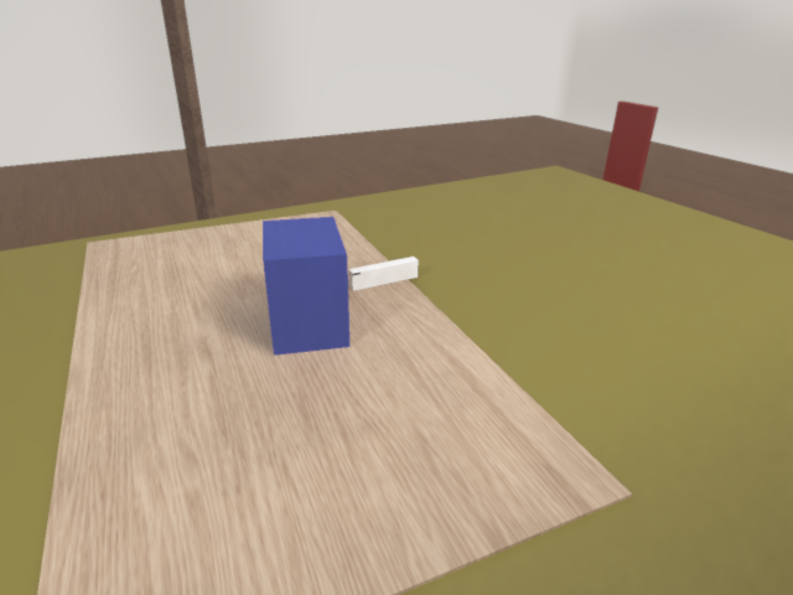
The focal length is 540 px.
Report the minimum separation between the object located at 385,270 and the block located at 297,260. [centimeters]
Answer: Around 2.0 centimeters.
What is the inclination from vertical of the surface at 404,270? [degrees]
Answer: Around 0°.
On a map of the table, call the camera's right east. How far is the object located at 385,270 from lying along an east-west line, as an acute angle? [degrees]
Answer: Around 27°.
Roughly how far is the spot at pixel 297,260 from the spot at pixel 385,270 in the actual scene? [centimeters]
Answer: Around 14.4 centimeters.
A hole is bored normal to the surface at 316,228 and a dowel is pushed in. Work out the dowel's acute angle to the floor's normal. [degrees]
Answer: Around 0°.
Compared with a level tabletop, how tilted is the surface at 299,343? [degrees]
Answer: Around 90°.
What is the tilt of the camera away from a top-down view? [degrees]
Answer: Around 62°.
